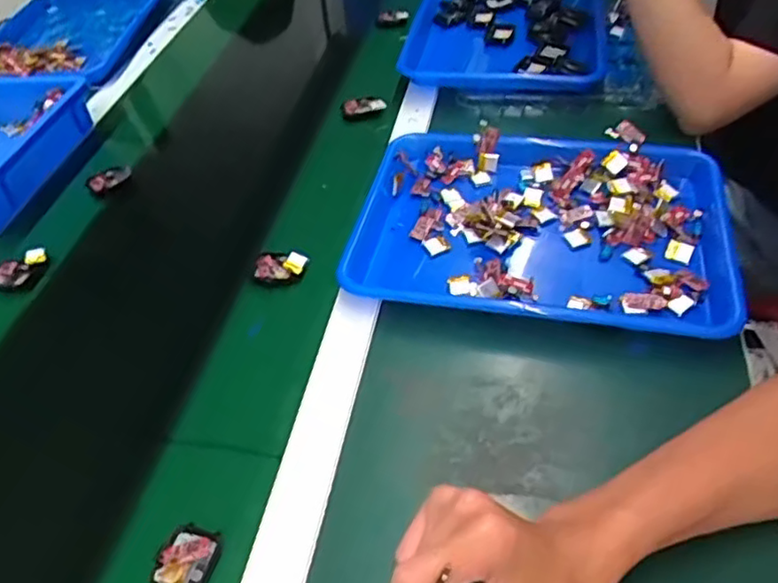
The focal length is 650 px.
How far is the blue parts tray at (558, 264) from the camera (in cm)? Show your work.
Opposite edges: (339, 262), (748, 312)
Physical size ≈ 39.0 cm
Apparent size = √((748 − 339)² + (312 − 262)²) = 412 px
Depth = focal length × physical size / apparent size = 650 × 39.0 / 412 = 61.5 cm
